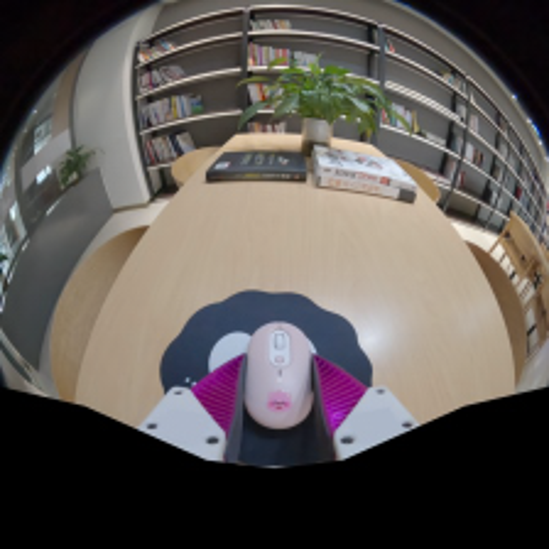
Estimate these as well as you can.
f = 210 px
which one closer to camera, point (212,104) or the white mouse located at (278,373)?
The white mouse located at (278,373) is in front.
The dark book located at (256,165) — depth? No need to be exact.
Approximately 19 in.
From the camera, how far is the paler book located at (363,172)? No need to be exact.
Roughly 17 in from the viewpoint.
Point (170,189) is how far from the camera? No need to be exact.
Around 87 in.
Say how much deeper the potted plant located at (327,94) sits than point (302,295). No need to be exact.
6 in more distance.
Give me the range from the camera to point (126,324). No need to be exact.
9 in from the camera.
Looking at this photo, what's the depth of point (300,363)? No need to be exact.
6 in or so.
